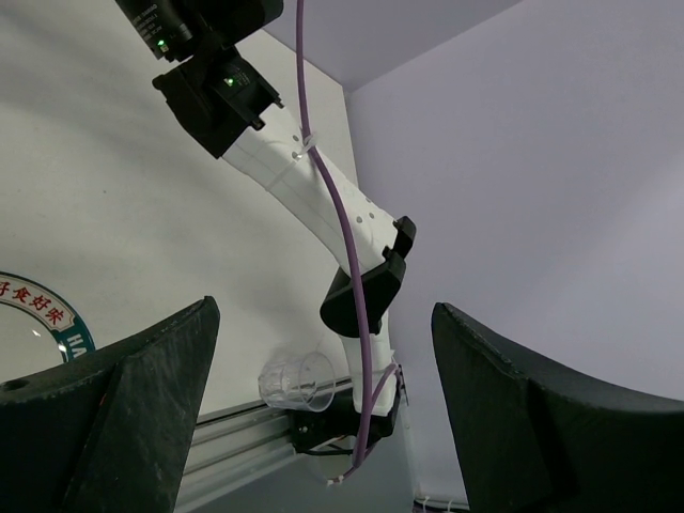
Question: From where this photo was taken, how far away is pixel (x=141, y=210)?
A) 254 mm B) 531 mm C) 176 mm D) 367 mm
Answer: B) 531 mm

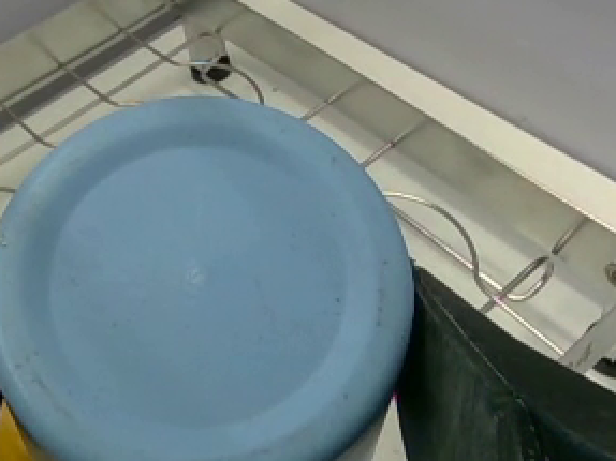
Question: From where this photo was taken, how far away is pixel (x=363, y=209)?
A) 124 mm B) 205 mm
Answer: A) 124 mm

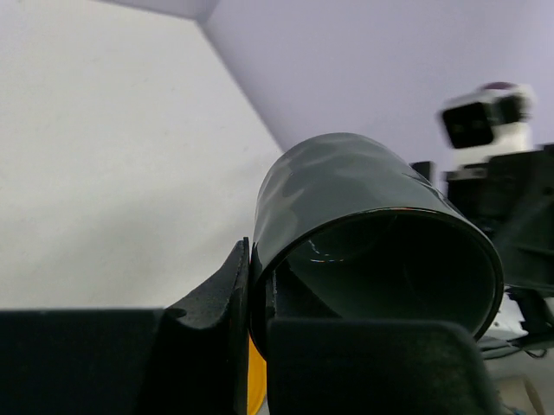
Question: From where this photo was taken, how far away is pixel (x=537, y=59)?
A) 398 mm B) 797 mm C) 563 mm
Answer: C) 563 mm

